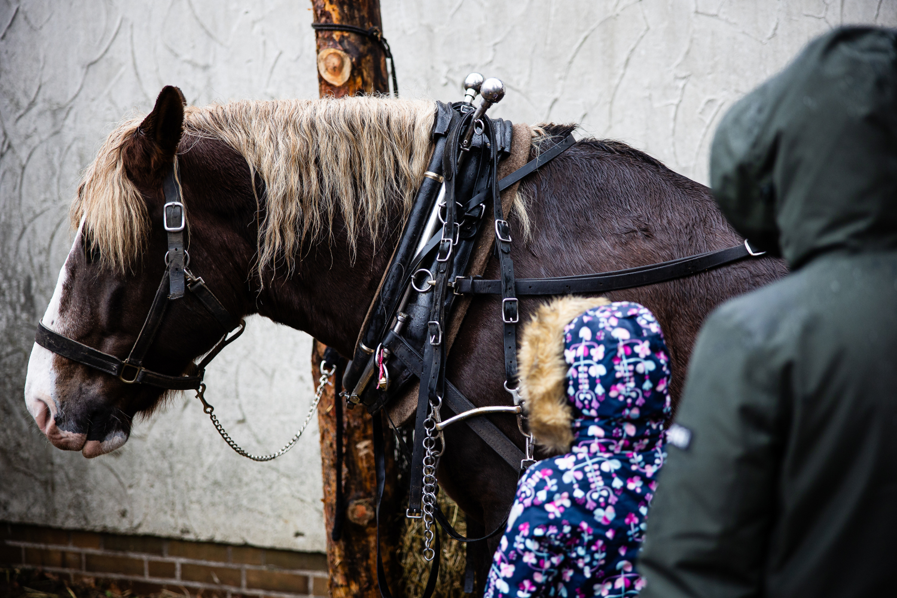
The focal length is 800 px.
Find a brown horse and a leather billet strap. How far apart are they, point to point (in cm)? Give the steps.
Brown horse: pixel (337, 249), depth ≈ 153.1 cm
Leather billet strap: pixel (437, 318), depth ≈ 143.0 cm
Gap in the image plane ≈ 23.1 cm
Depth gap = 153.1 - 143.0 = 10.1 cm
Distance = √(gap in the image plane² + depth gap²) = √(23.1² + 10.1²) = 25.2 cm
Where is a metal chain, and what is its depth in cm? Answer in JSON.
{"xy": [430, 474], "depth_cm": 146.6}
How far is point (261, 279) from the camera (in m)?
1.534
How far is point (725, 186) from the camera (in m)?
0.936
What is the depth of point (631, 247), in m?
1.467
